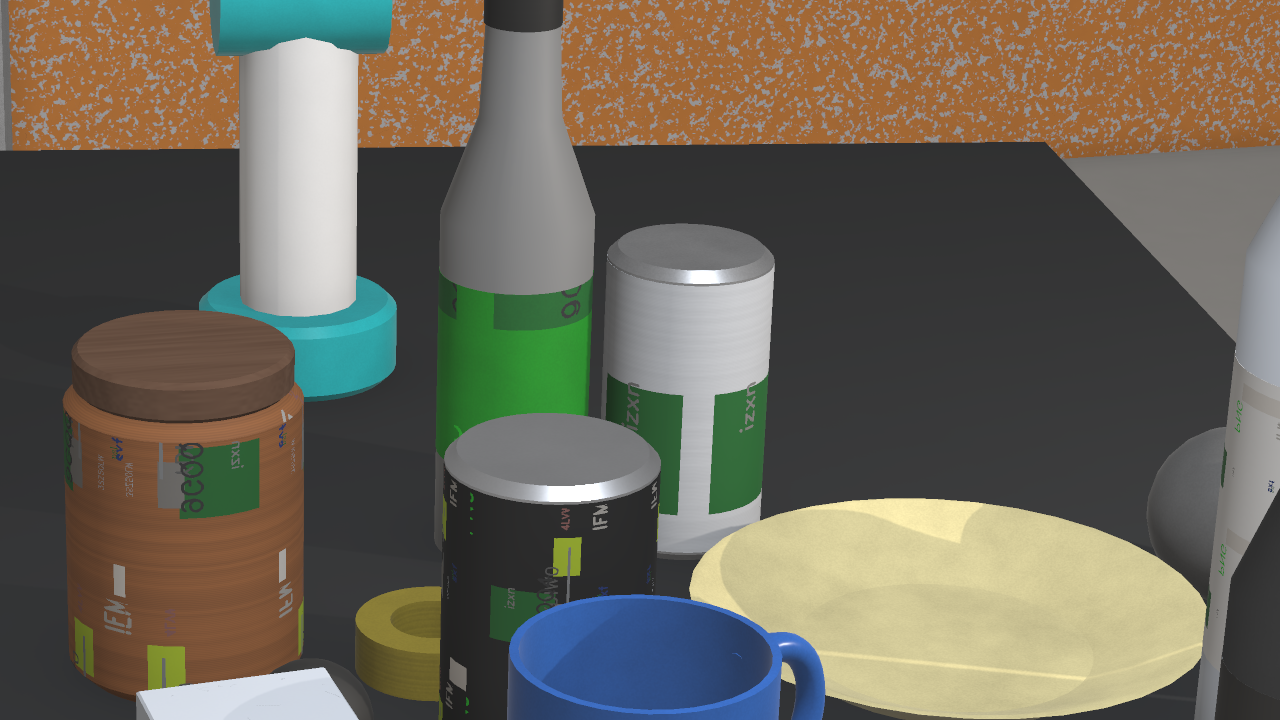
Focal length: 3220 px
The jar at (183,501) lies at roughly 1.1 m from the camera.
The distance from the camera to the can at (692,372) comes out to 1.3 m.
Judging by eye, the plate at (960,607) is 1.2 m from the camera.
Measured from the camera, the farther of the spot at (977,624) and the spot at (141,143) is the spot at (141,143).
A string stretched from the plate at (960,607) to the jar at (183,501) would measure 0.3 m.
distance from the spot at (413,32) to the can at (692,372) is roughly 2.6 m
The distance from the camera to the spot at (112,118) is 3.7 m.
